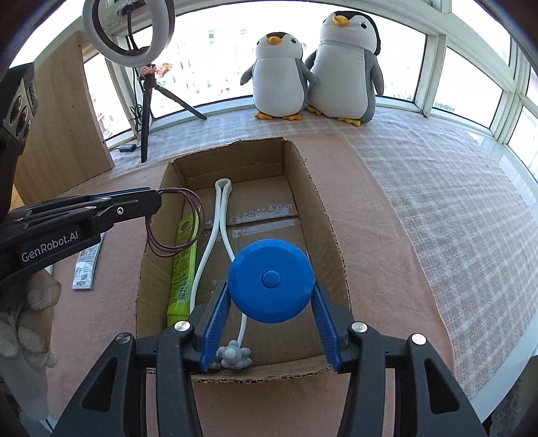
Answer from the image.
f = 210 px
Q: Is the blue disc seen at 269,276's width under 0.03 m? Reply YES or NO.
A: NO.
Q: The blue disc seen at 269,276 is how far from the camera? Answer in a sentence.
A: It's roughly 0.114 m from the lens.
